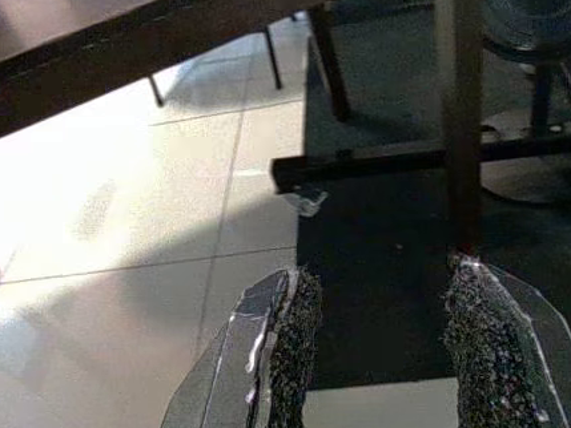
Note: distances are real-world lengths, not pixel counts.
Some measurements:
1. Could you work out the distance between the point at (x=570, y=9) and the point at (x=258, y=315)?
105 centimeters
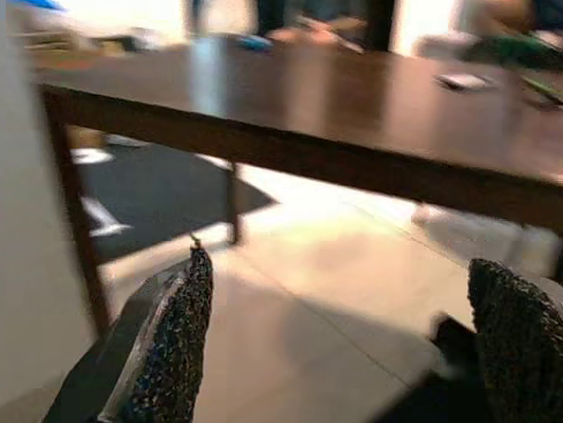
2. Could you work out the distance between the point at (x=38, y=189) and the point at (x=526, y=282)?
93 centimeters
